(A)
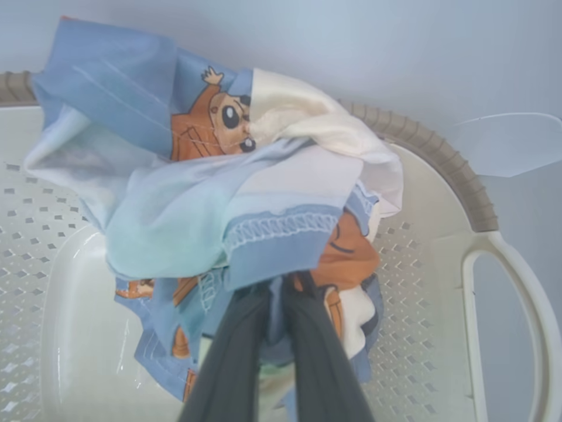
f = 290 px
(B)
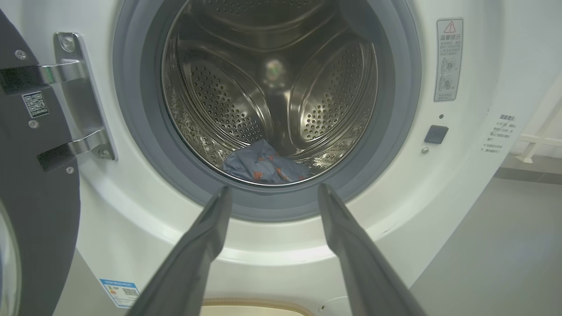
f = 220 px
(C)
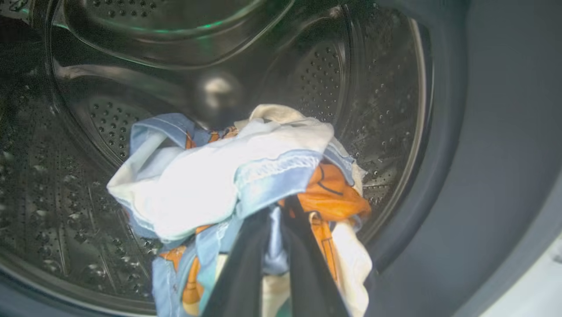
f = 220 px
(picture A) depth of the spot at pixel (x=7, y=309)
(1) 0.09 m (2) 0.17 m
2
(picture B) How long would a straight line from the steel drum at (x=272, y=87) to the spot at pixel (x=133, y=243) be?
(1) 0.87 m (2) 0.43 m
2
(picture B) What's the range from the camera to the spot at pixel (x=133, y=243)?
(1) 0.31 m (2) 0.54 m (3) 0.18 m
1
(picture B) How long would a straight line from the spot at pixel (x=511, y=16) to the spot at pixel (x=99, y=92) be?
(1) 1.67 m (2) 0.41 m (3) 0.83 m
2
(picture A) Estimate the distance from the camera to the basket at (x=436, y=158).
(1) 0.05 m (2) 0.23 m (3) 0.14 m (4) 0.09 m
3
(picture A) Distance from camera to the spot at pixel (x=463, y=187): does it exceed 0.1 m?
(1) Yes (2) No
1
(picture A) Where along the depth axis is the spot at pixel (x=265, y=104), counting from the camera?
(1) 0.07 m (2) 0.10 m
2
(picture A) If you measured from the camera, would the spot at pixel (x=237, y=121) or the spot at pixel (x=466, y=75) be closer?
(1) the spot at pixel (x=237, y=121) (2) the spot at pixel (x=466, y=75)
1
